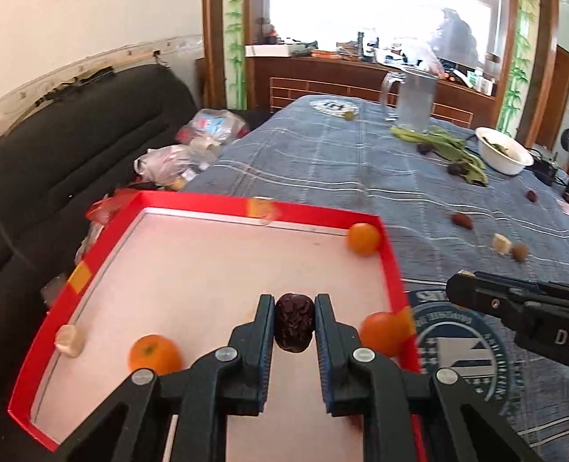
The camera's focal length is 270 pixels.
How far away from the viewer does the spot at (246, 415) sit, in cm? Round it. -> 7 cm
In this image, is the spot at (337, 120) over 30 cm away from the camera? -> yes
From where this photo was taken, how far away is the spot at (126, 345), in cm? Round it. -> 16 cm
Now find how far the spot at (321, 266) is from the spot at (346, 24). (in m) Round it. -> 1.36 m
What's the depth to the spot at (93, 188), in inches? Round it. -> 28 in
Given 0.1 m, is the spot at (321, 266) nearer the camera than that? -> no
